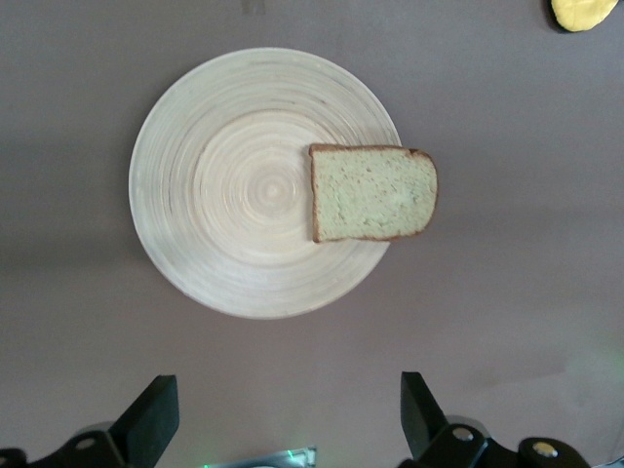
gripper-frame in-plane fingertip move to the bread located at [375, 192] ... right 3.1 inches; up 3.6 inches
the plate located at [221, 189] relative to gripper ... left 3.7 inches; up 3.7 inches; forward 10.6 inches
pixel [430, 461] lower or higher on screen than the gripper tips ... lower
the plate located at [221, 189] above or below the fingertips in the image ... above
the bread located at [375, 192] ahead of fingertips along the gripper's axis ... 10.8 inches
